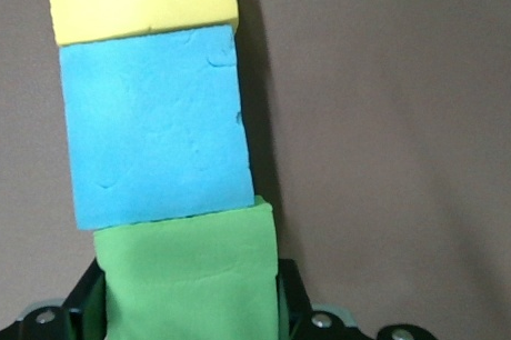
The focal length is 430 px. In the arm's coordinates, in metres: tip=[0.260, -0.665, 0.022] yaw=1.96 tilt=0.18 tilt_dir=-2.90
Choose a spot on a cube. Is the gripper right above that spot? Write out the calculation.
Cube: at (188, 302)
Where the gripper would land: (195, 292)
Error right in the picture: about 0.000 m
Error up in the picture: about 0.004 m
Picture right, in the arm's axes = (cos(yaw), sin(yaw)) = (cos(1.96), sin(1.96)) = (-0.379, 0.925)
Picture up, in the arm's axes = (-sin(yaw), cos(yaw)) = (-0.925, -0.379)
Move = error right * picture right + error up * picture up = 0.000 * (-0.379, 0.925) + 0.004 * (-0.925, -0.379) = (-0.004, -0.002) m
Goal = tip + move = (0.260, -0.665) + (-0.004, -0.002) = (0.256, -0.667) m
Length of the move = sqrt((-0.004)^2 + (-0.002)^2) = 0.004 m
Lined up (within 0.02 m)? 0.004 < 0.02, so yes
